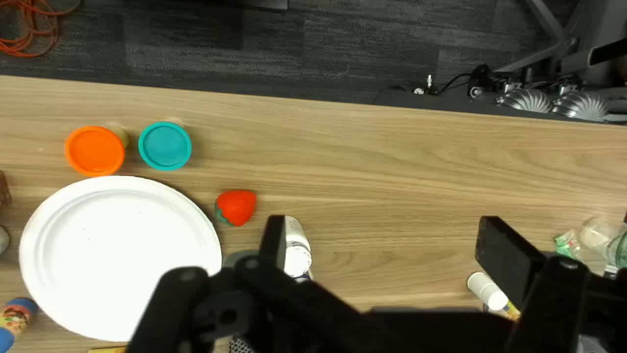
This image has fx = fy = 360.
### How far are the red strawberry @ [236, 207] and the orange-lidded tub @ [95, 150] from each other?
0.15 meters

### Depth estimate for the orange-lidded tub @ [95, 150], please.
0.36 meters

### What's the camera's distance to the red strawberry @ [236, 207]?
0.42 meters

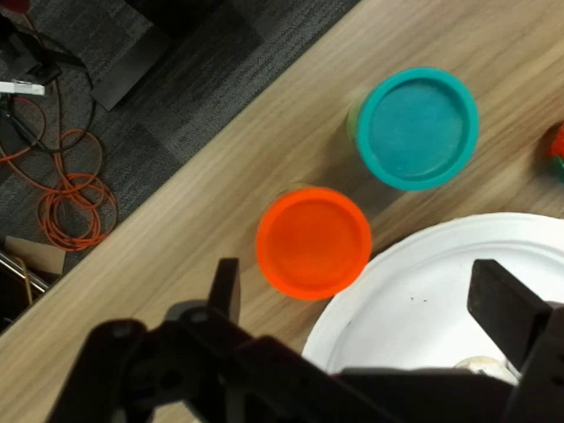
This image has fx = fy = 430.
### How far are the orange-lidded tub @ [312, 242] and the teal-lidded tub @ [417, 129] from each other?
0.07 meters

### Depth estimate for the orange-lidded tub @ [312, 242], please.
0.19 meters

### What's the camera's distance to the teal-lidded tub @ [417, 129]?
0.19 meters

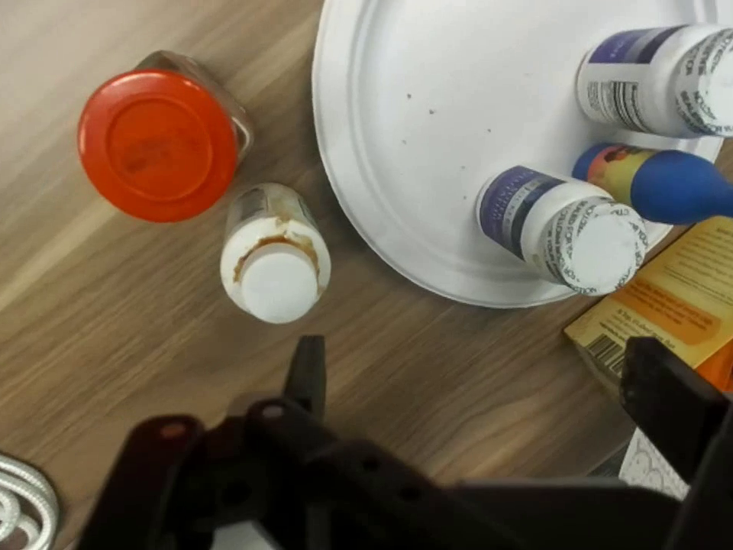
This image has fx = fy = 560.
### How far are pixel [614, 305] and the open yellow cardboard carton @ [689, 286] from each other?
0.04 meters

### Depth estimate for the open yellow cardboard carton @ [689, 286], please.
0.30 meters

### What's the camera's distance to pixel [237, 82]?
0.26 meters

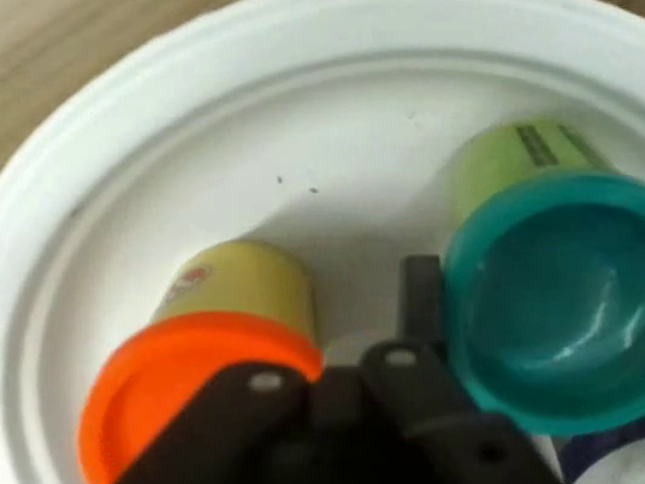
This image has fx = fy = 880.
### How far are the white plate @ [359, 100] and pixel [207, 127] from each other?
0.03 meters

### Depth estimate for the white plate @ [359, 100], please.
0.20 meters

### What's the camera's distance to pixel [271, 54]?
0.18 meters

